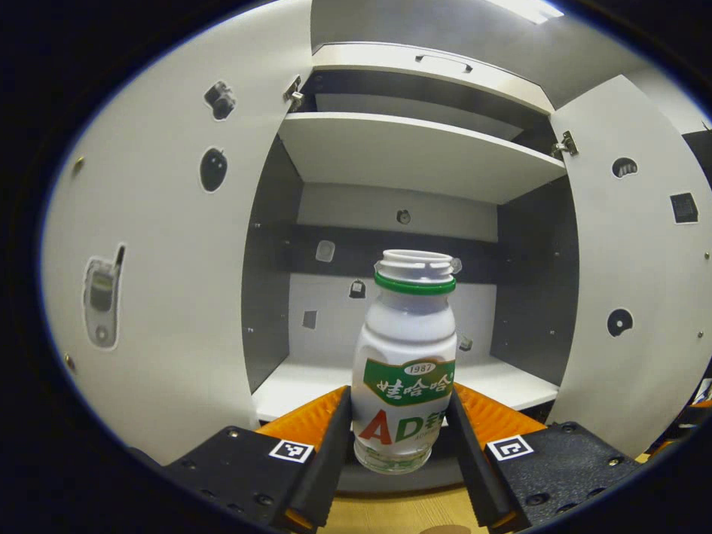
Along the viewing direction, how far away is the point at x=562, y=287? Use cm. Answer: ~30.2 centimeters
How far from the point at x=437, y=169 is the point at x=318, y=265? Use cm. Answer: ~33.4 centimeters
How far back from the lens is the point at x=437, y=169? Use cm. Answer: ~41.3 centimeters
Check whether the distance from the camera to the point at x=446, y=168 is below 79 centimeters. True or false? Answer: true
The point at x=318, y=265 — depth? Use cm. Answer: ~51.9 centimeters
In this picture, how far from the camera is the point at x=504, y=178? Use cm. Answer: ~38.7 centimeters
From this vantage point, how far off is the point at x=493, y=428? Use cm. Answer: ~7.0 centimeters
